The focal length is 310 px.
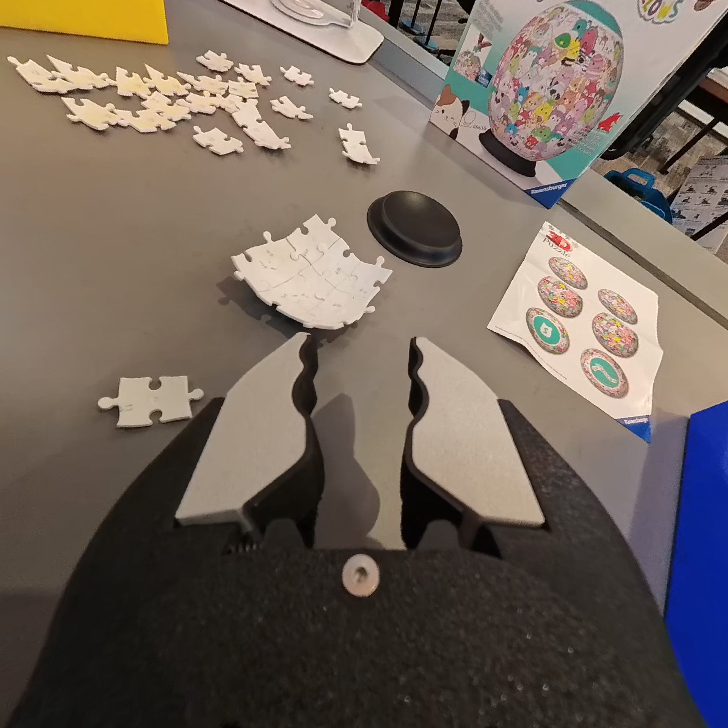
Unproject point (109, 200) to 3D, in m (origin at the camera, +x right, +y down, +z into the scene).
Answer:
(-0.167, -0.108, 0.201)

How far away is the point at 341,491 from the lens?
0.156 meters

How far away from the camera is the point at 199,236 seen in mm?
207

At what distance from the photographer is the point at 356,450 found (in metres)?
0.168

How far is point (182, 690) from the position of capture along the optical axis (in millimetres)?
38

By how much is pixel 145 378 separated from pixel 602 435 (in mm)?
294

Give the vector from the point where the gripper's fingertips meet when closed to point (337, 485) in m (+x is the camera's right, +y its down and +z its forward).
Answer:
(-0.013, 0.073, 0.014)

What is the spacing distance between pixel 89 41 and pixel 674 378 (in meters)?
0.611

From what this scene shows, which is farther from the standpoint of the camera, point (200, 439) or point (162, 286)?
point (162, 286)

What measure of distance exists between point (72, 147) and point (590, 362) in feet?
1.389

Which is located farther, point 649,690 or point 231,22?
point 231,22

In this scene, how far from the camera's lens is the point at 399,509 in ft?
0.523

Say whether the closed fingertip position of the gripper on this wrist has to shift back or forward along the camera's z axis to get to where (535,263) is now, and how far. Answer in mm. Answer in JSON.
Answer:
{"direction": "forward", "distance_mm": 159}

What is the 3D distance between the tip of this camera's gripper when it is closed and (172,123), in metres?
0.263

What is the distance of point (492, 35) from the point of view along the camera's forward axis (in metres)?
0.312

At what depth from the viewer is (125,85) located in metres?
0.255

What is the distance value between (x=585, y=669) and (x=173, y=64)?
467 millimetres

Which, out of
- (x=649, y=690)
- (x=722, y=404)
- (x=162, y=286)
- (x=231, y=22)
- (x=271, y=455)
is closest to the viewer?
(x=649, y=690)

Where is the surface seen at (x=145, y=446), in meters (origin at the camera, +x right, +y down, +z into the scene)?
(-0.101, 0.038, 0.141)

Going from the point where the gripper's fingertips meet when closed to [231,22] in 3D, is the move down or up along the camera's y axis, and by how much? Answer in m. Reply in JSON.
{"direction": "up", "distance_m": 0.404}

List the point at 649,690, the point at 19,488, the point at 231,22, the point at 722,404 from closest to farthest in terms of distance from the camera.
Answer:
the point at 649,690 → the point at 19,488 → the point at 722,404 → the point at 231,22

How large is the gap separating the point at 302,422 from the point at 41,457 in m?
0.131

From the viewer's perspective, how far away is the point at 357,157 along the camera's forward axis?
0.298 m

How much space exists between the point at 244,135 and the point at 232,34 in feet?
0.673

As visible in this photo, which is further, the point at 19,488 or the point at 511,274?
the point at 511,274

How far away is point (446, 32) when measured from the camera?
9.550 feet

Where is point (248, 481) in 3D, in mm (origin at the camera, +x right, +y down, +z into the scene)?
(-25, 26, 67)
